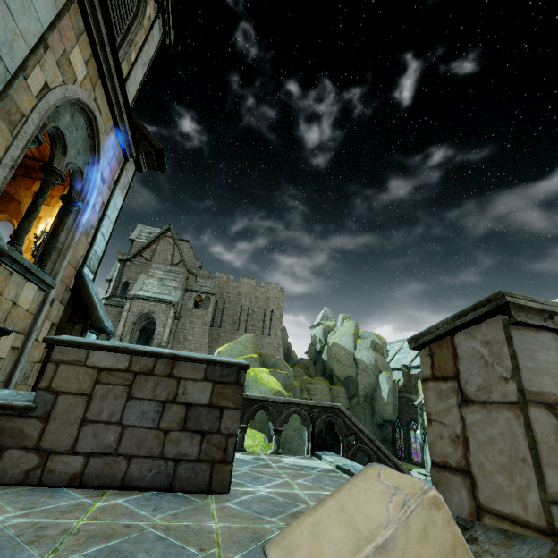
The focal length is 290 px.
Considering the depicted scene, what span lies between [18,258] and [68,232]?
154 cm

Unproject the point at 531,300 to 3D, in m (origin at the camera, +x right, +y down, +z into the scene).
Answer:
(1.18, 0.10, 1.35)

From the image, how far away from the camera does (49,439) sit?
11.1ft

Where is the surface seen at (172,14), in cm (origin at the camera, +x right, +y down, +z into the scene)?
(-374, -922, 986)

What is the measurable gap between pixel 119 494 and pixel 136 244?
3564 centimetres

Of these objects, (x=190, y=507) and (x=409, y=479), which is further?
(x=190, y=507)

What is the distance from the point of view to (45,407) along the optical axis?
3.48m

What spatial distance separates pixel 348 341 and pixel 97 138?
3838cm

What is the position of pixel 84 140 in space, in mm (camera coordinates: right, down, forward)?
(-3663, -2598, 5322)

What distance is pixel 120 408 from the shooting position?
368 cm

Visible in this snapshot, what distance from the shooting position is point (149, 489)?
3.48 meters

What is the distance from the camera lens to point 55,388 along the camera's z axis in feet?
11.7

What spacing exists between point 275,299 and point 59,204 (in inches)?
1309

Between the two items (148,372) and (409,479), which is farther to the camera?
(148,372)

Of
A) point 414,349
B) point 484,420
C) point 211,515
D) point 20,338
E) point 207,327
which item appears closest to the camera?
point 484,420

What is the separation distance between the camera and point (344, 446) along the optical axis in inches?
289

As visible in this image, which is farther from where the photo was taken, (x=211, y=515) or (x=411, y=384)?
(x=411, y=384)

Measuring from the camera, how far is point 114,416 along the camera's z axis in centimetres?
364

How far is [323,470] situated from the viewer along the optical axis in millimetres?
5638

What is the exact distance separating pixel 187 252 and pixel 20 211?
37486 mm

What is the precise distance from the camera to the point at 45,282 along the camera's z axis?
468 centimetres

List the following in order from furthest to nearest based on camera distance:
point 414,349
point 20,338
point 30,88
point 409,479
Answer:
point 20,338
point 30,88
point 414,349
point 409,479

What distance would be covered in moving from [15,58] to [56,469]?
4.80 m
